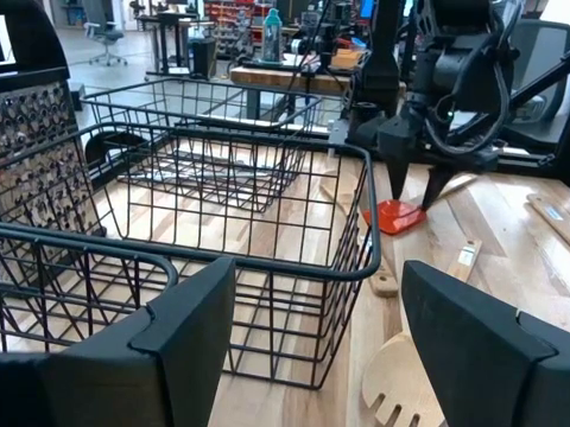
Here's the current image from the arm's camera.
Operator: Looking at the wrist camera feed, what's the up/down separation between the wooden utensil @ (x=396, y=380) and the gripper's pointing line?
Robot: 16.5cm down
Operator: The wooden utensil @ (x=396, y=380) sideways from the fingers: how far?
Robot: 7.4cm to the right
Operator: 30cm forward along the gripper axis — would that still leave it short of the wooden utensil @ (x=396, y=380)? True or false?
Robot: false
